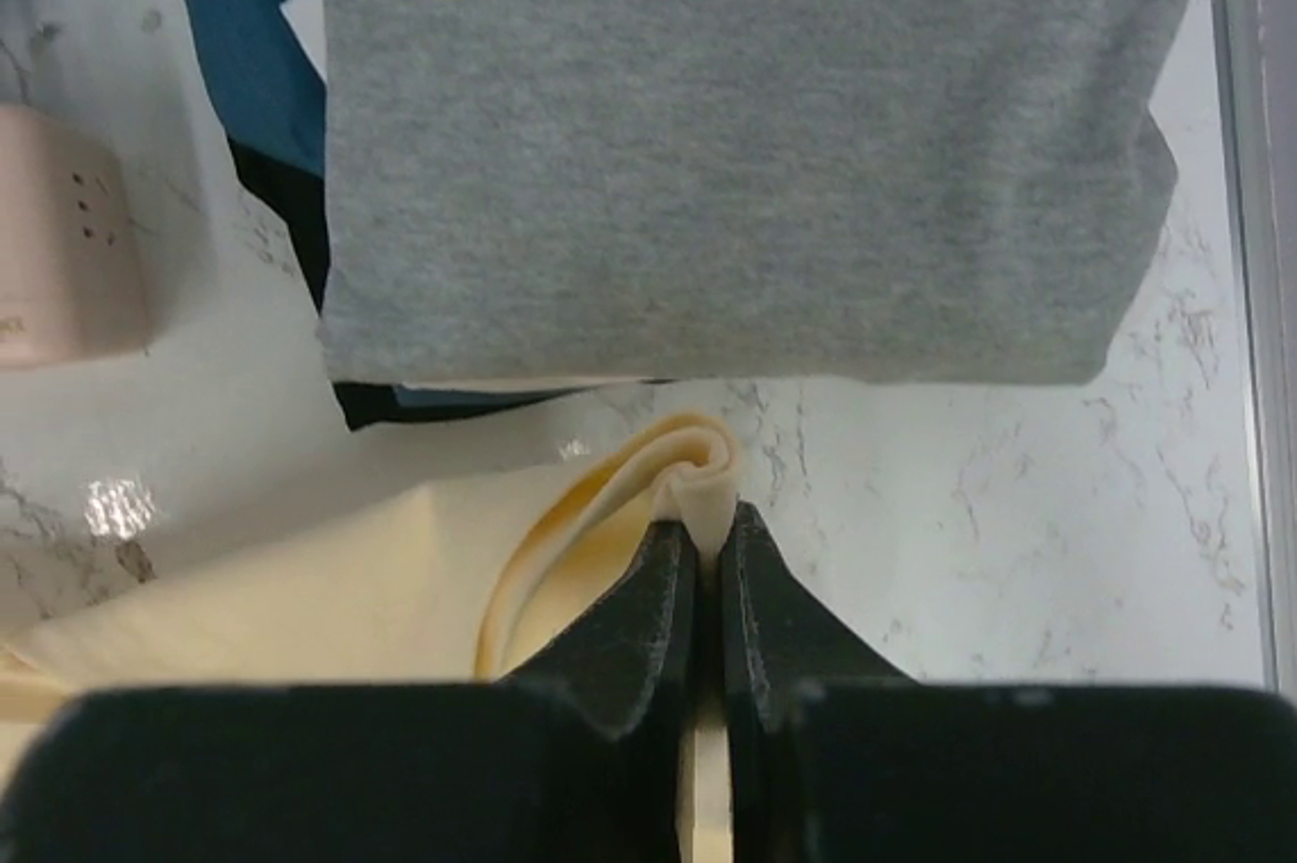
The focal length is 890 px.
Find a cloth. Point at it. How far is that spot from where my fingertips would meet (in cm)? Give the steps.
Where the fingertips would meet: pixel (711, 524), depth ≈ 14.9 cm
Cloth: pixel (709, 114), depth ≈ 18.7 cm
Ahead = object depth - fingertip depth = 18.7 - 14.9 = 3.8 cm
Right of the fingertips ≈ -0.1 cm
Down from the fingertips ≈ -8.1 cm
Total distance = √(ahead² + right² + down²) = √(3.8² + (-0.1)² + (-8.1)²) = 8.9 cm
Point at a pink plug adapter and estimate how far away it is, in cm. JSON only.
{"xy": [73, 305], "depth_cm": 20.0}
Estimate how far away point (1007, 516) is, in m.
0.339
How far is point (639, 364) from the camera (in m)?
0.203
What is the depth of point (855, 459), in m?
0.318
